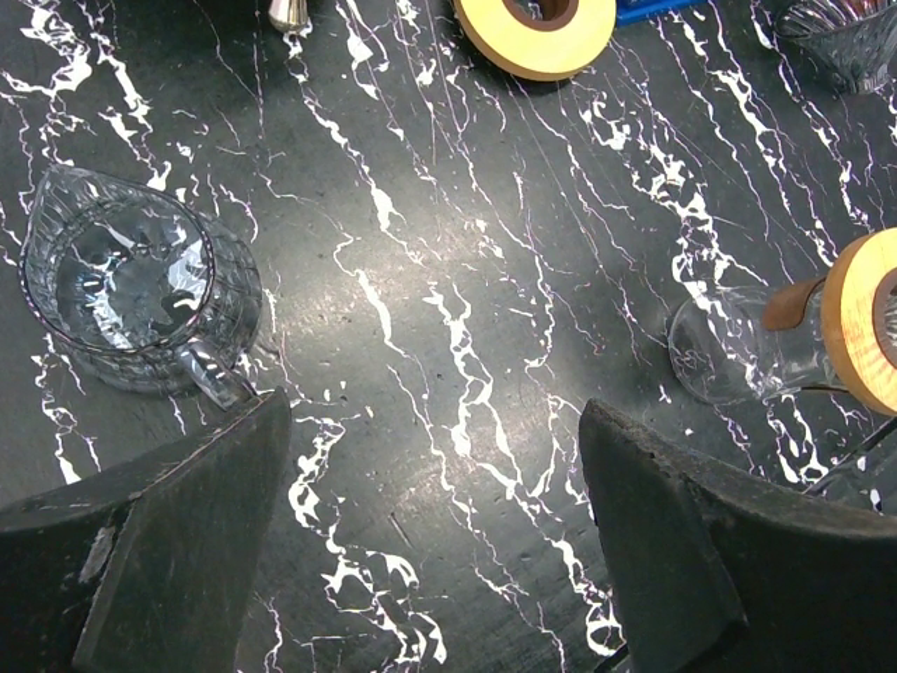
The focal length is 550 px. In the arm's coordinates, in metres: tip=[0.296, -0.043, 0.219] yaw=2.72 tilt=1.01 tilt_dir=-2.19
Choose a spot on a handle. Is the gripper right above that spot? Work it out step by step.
Handle: at (201, 351)
Spot straight below the gripper: (343, 405)
Error right in the image ≈ -0.075 m
Error up in the image ≈ 0.026 m
Image right, in the arm's axes = (cos(yaw), sin(yaw)) = (cos(2.72), sin(2.72)) = (-0.912, 0.409)
Image up, in the arm's axes = (-sin(yaw), cos(yaw)) = (-0.409, -0.912)
Move = error right * image right + error up * image up = -0.075 * (-0.912, 0.409) + 0.026 * (-0.409, -0.912) = (0.058, -0.054) m
Target = tip + move = (0.296, -0.043) + (0.058, -0.054) = (0.354, -0.097) m
Length of the move = sqrt(0.058^2 + (-0.054)^2) = 0.079 m
Lined up (within 0.02 m)? 0.079 >= 0.02, so no
